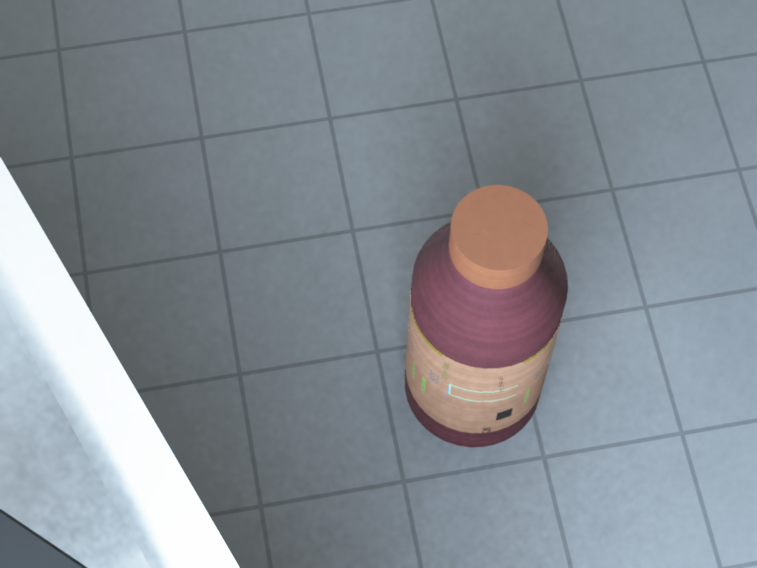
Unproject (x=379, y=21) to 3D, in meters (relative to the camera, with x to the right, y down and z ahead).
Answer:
(0.000, -0.112, 0.681)

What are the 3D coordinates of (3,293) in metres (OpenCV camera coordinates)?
(-0.133, 0.004, 0.568)

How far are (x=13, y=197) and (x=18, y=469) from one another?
6.72 inches

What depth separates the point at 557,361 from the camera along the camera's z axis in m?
0.613

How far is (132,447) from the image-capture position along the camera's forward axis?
1.363 feet

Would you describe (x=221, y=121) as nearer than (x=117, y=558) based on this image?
No

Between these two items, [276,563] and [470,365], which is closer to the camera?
[470,365]

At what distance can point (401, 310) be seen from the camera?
62.2 centimetres

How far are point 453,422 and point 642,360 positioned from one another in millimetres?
84

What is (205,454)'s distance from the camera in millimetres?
594

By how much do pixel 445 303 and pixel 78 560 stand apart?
169mm

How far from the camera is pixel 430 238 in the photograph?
1.753 ft

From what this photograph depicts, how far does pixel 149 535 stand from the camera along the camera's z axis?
458 mm

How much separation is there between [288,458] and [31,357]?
106 mm

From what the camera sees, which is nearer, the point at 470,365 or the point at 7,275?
the point at 7,275

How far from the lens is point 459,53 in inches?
26.55

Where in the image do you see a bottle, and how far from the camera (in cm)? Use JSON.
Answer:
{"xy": [483, 319], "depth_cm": 51.1}

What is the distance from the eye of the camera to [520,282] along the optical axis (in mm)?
501
